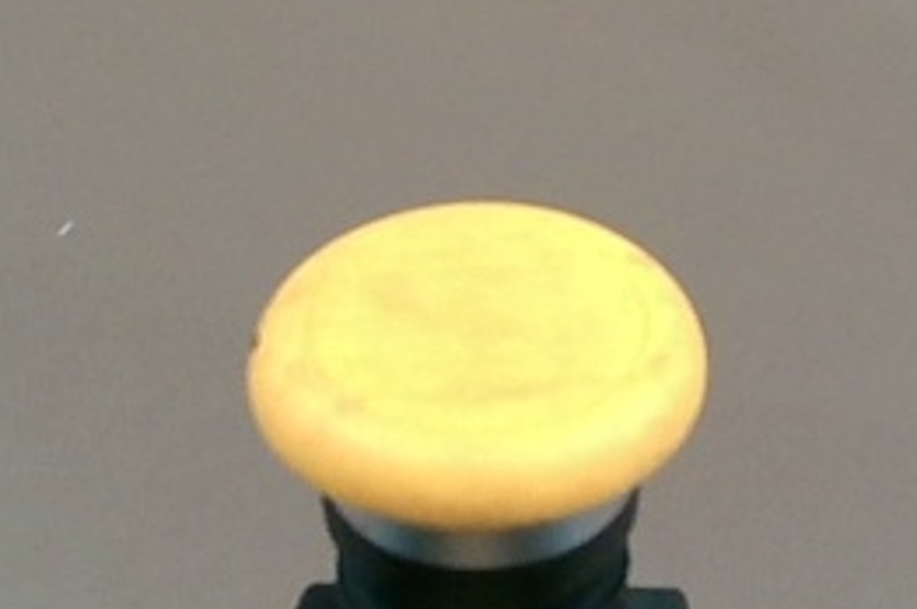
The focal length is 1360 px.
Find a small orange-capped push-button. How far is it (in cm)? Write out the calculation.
Pixel: (470, 365)
Opposite edges: (250, 367), (705, 367)
Apparent span = 705 − 250 = 455 px
Physical span ≈ 3.8 cm
Depth = focal length × physical span / apparent span = 1360 × 3.8 / 455 = 11.4 cm
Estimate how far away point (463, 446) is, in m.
0.10
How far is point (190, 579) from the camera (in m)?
0.26
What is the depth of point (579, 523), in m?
0.11
